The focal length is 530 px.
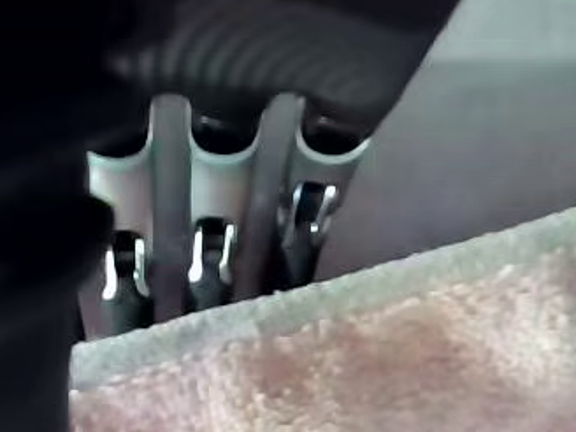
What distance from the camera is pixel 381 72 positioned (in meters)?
0.092

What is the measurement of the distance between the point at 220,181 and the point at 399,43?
1.98 inches

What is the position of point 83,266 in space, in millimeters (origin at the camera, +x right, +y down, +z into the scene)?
(-24, 6, 60)

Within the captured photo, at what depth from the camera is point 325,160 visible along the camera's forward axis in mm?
123

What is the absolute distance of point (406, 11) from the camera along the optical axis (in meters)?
0.082

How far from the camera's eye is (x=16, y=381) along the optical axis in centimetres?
5.9

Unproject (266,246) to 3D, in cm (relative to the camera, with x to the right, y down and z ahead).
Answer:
(-0.5, 0.7, 12.8)

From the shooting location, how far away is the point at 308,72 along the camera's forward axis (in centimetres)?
8.6

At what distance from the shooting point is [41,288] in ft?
0.184

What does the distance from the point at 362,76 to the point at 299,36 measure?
0.016 metres

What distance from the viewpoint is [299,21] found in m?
0.077

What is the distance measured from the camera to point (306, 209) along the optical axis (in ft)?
0.411

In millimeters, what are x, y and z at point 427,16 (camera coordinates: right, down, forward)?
(19, -27, 85)

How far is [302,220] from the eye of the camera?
4.94 inches
